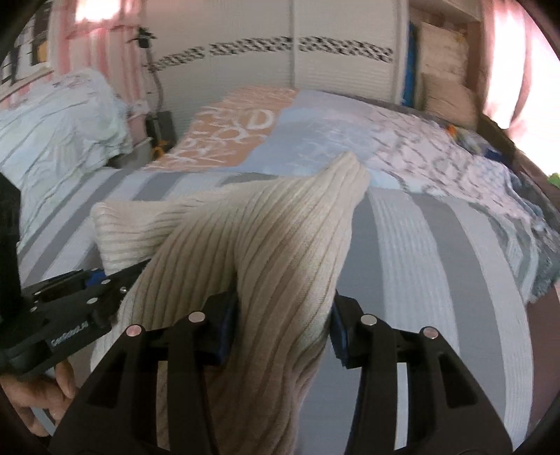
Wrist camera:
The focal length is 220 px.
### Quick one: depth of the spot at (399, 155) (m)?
Approx. 0.739 m

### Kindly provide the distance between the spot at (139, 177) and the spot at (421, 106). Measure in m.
Approx. 2.391 m

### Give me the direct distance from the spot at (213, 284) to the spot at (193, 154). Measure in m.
Approx. 0.967 m

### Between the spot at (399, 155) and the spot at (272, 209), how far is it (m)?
Approx. 0.834 m

